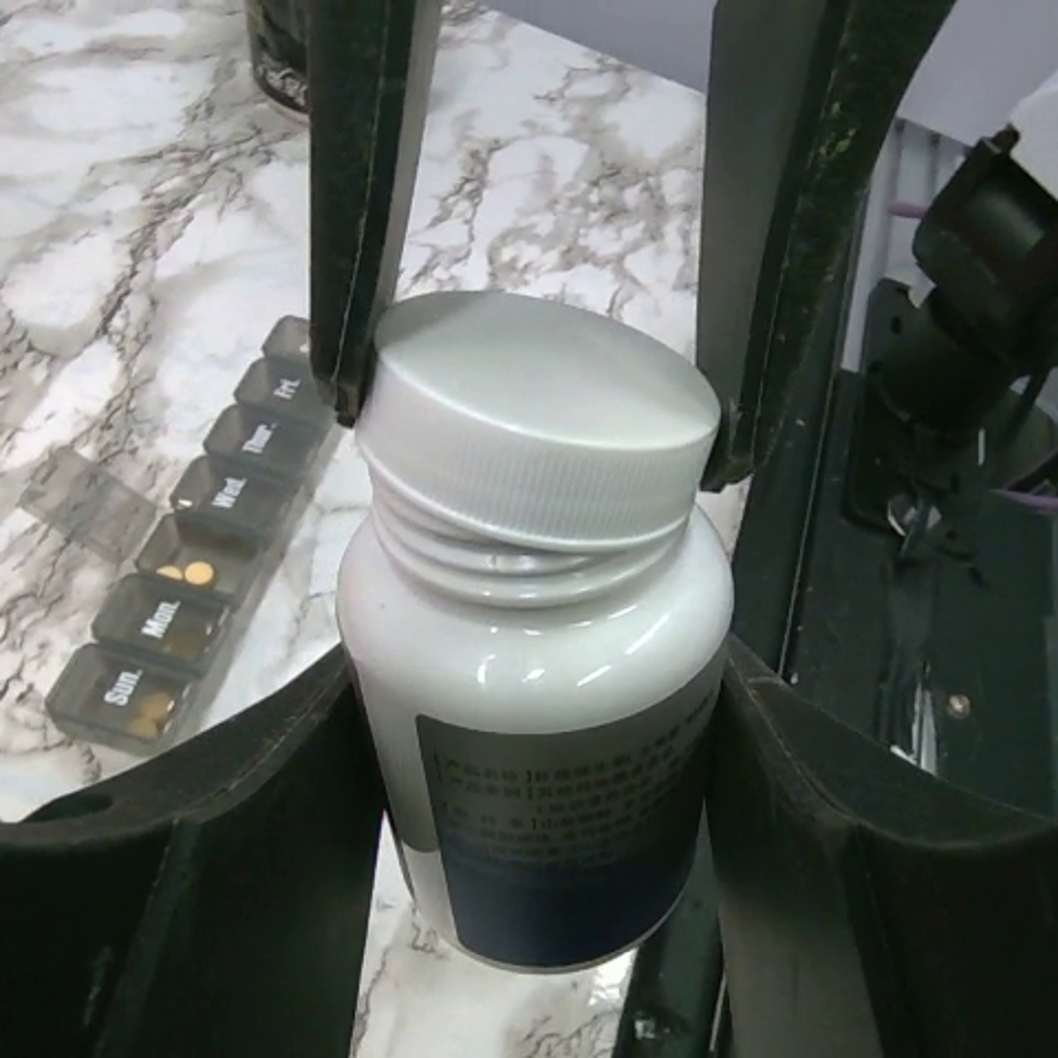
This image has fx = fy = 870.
> The cap seen at (538, 424) width? Answer in a sentence.
To fit around the cap seen at (538, 424), the fingers should spread 34mm.
> Do you know how wide the white pill bottle seen at (538, 574) is? Answer in a sentence.
In reality, the white pill bottle seen at (538, 574) is 45mm wide.
> Which one's further back, the dark can seen at (283, 54) or the cap seen at (538, 424)? Answer in a sentence.
Comparing the cap seen at (538, 424) and the dark can seen at (283, 54), the more distant object is the dark can.
